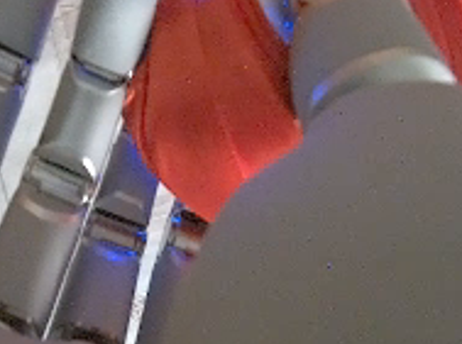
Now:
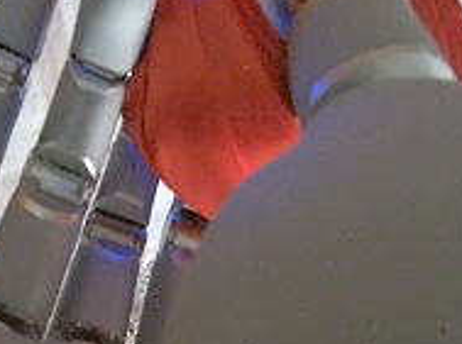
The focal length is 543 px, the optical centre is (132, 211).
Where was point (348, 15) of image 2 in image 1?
moved
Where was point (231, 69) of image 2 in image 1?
moved
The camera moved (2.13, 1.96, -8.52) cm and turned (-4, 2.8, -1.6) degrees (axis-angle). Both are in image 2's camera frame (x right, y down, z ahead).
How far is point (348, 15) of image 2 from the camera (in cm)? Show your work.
Match in image 1: it moved, so can't triangulate
Estimated depth ~ 9.0 cm
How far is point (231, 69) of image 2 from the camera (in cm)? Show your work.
Match in image 1: it moved, so can't triangulate
Estimated depth ~ 10.6 cm
